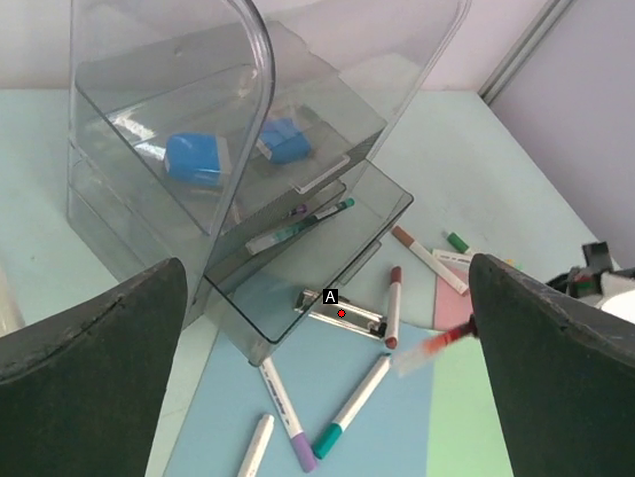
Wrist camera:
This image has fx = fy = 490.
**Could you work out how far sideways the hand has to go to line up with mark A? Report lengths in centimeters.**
Right 1.3 cm.

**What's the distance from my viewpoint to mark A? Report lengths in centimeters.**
50.8 cm.

